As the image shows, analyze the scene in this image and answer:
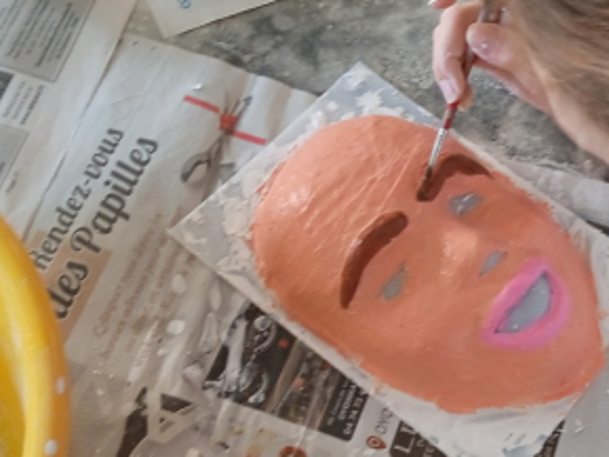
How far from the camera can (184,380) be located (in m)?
0.71

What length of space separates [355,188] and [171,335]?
0.20m

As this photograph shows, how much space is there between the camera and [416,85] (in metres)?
0.85

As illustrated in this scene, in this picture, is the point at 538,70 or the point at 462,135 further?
the point at 462,135

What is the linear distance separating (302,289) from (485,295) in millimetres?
154

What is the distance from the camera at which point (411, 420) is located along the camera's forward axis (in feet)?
2.27

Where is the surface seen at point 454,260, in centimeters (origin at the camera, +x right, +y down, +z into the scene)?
(13, 3, 71)

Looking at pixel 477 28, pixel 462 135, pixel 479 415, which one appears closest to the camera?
pixel 477 28

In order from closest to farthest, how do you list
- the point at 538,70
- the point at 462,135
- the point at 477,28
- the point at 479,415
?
the point at 538,70, the point at 477,28, the point at 479,415, the point at 462,135

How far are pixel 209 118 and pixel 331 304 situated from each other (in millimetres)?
233

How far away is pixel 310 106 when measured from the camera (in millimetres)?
843

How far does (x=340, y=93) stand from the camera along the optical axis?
0.85 metres

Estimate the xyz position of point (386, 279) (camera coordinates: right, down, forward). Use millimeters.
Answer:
(69, 42, 719)

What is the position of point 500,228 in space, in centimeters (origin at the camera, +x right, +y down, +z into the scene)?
(17, 0, 74)

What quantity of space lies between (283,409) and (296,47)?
37 cm

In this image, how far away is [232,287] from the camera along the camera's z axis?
0.76m

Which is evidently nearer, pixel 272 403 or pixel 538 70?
pixel 538 70

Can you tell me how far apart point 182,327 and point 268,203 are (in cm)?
13

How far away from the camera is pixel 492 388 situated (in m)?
0.70

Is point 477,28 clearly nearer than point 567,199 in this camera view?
Yes

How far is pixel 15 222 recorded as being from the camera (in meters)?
0.79

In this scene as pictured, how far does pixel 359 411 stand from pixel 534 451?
0.14 meters

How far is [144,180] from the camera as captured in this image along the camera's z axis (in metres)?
0.81
